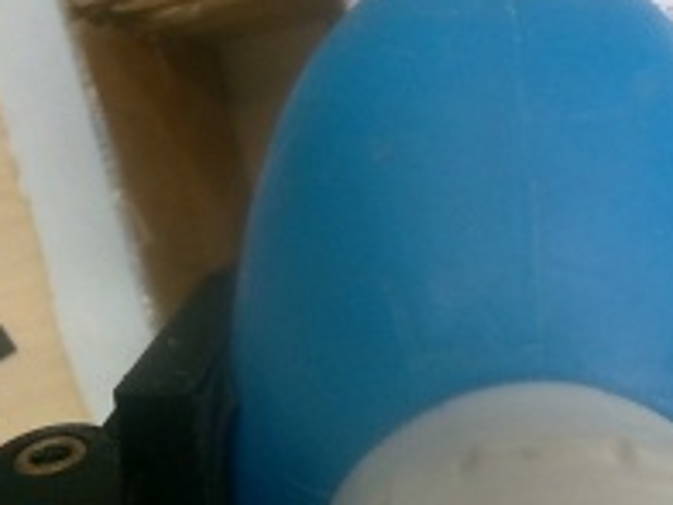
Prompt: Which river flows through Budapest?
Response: The Danube

Prompt: What's the depth to the surface at [331, 173]? Answer in cm.
Response: 7.9

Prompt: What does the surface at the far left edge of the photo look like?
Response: Pale, light wood-coloured

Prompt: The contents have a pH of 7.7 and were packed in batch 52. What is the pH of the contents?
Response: The pH of the contents is 7.7.

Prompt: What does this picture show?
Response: It is a close-up of a rounded blue plastic bottle with a white cap, beside a black gripper part and what looks like brown cardboard.

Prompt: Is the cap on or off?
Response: The cap appears to be on.

Prompt: What is the distance between the camera and the surface at [667, 348]? Answer in cm.
Response: 7.0

